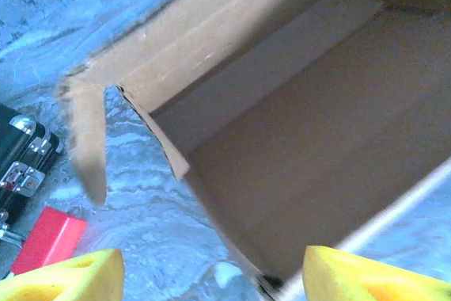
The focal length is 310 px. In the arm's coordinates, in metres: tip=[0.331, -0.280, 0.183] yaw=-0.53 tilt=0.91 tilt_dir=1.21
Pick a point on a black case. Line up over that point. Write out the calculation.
Black case: pixel (3, 153)
Where the gripper would land: (257, 283)
Gap right in the picture ≈ -0.209 m
Gap up in the picture ≈ 0.104 m
Picture right, in the arm's axes = (cos(yaw), sin(yaw)) = (cos(-0.53), sin(-0.53)) = (0.863, -0.506)
Picture up, in the arm's axes = (-sin(yaw), cos(yaw)) = (0.506, 0.863)
Move = gap right * picture right + gap up * picture up = -0.209 * (0.863, -0.506) + 0.104 * (0.506, 0.863) = (-0.128, 0.196) m
New position = tip + move = (0.331, -0.280) + (-0.128, 0.196) = (0.203, -0.084) m
Length of the move = sqrt((-0.128)^2 + 0.196^2) = 0.234 m
Lined up to begin with (within 0.02 m)? 0.234 >= 0.02, so no
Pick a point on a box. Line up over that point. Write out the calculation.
Box: pixel (304, 123)
Where the gripper would land: (257, 283)
Gap right in the picture ≈ 0.051 m
Gap up in the picture ≈ 0.127 m
Picture right, in the arm's axes = (cos(yaw), sin(yaw)) = (cos(-0.53), sin(-0.53)) = (0.863, -0.506)
Picture up, in the arm's axes = (-sin(yaw), cos(yaw)) = (0.506, 0.863)
Move = gap right * picture right + gap up * picture up = 0.051 * (0.863, -0.506) + 0.127 * (0.506, 0.863) = (0.108, 0.084) m
New position = tip + move = (0.331, -0.280) + (0.108, 0.084) = (0.439, -0.196) m
Length of the move = sqrt(0.108^2 + 0.084^2) = 0.137 m
Lined up to begin with (within 0.02 m)? 0.137 >= 0.02, so no
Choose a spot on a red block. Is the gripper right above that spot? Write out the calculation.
Red block: pixel (51, 242)
Where the gripper would land: (257, 283)
Gap right in the picture ≈ -0.169 m
Gap up in the picture ≈ 0.031 m
Picture right, in the arm's axes = (cos(yaw), sin(yaw)) = (cos(-0.53), sin(-0.53)) = (0.863, -0.506)
Picture up, in the arm's axes = (-sin(yaw), cos(yaw)) = (0.506, 0.863)
Move = gap right * picture right + gap up * picture up = -0.169 * (0.863, -0.506) + 0.031 * (0.506, 0.863) = (-0.130, 0.112) m
New position = tip + move = (0.331, -0.280) + (-0.130, 0.112) = (0.201, -0.168) m
Length of the move = sqrt((-0.130)^2 + 0.112^2) = 0.172 m
Lined up (within 0.02 m)? 0.172 >= 0.02, so no
